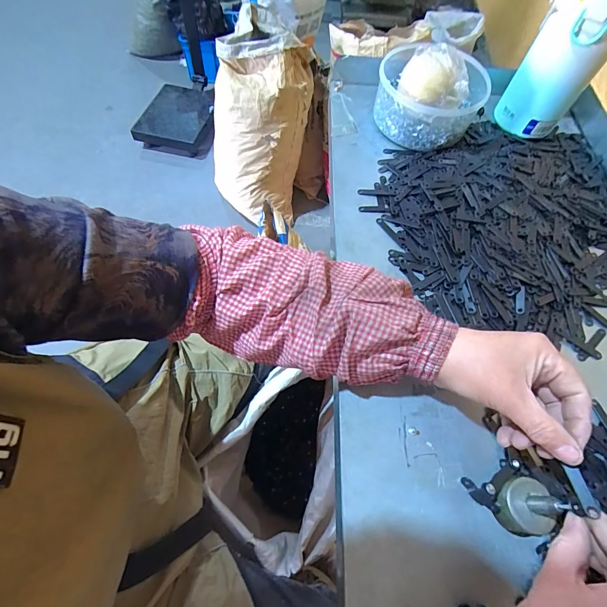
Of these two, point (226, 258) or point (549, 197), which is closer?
point (226, 258)

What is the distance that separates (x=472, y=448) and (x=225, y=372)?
1.276 feet

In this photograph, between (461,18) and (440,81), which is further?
(461,18)

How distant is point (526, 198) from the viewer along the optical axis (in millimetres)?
433

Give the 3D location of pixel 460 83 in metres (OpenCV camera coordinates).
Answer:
(0.195, -0.274, 0.424)

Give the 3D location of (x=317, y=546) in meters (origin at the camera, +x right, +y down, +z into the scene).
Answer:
(0.022, 0.381, 0.534)

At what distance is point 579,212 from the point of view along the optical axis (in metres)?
0.434

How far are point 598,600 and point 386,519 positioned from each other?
0.433 ft

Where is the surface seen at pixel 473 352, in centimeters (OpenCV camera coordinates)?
(13.0, 3.8, 26.1)

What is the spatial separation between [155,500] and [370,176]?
0.479 meters

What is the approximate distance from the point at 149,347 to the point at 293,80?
1.023 m

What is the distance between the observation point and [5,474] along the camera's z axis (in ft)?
0.660

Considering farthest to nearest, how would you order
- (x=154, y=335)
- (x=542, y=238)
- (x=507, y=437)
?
(x=542, y=238), (x=154, y=335), (x=507, y=437)

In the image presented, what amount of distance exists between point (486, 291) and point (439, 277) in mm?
51

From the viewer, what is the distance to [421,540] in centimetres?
27.1

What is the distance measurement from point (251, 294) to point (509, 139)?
473 mm

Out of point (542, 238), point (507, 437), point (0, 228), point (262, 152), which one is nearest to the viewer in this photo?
point (0, 228)

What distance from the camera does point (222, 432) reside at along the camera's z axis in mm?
588

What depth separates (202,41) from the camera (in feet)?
5.477

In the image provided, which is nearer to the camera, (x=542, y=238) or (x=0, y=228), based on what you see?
(x=0, y=228)

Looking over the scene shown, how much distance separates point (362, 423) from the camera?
312 millimetres

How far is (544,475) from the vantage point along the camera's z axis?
29.7cm

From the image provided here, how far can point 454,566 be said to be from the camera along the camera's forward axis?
0.265m
